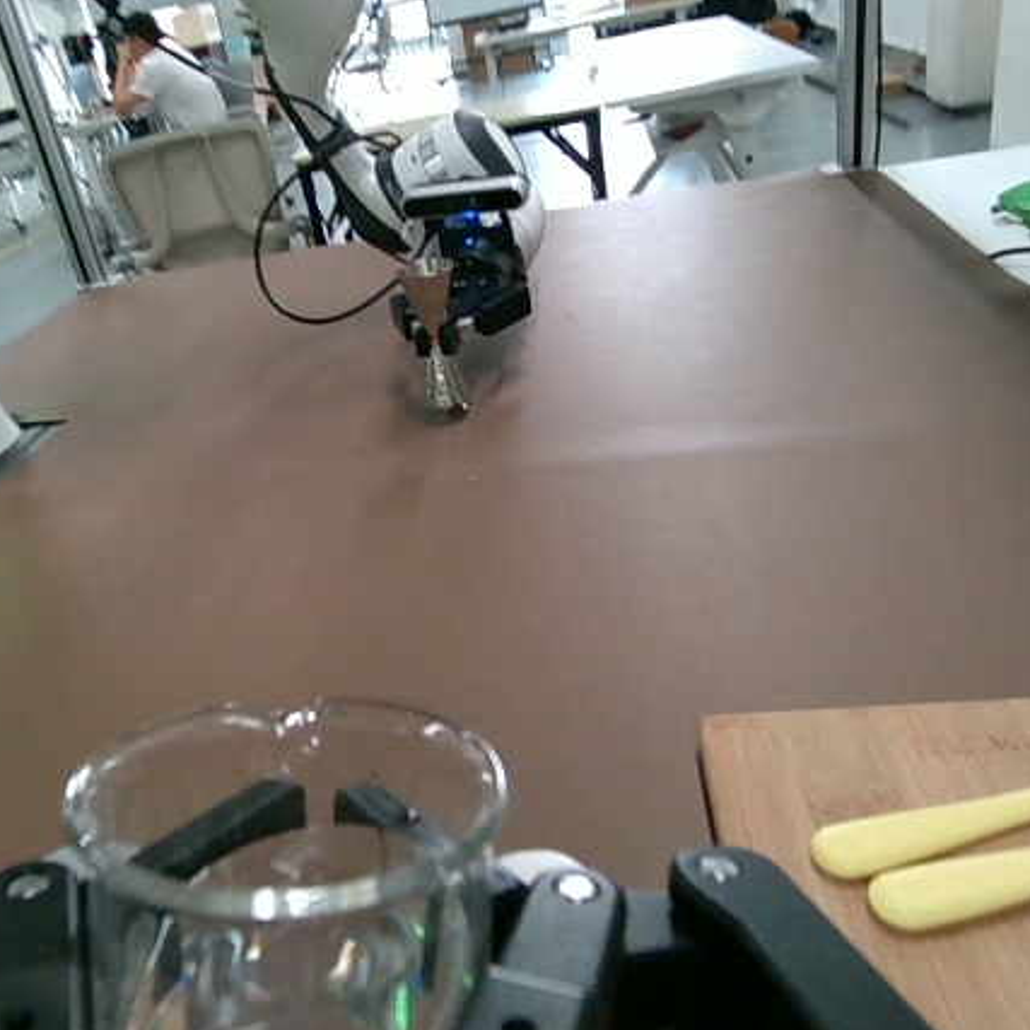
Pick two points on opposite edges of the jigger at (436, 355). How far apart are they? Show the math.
True size ~ 13.3 cm
Endpoints: (424, 256), (443, 412)
Size in pixels = sqrt((443 - 424)**2 + (412 - 256)**2) = 157 px
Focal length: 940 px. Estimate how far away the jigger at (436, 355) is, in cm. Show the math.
Depth = focal length * true size / size in pixels = 940 * 13.3 / 157 = 79.6 cm
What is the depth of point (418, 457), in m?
0.753
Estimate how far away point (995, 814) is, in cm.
34.8
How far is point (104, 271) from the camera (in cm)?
154.6
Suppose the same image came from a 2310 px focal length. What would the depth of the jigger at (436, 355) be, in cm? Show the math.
Depth = focal length * true size / size in pixels = 2310 * 13.3 / 157 = 195.7 cm
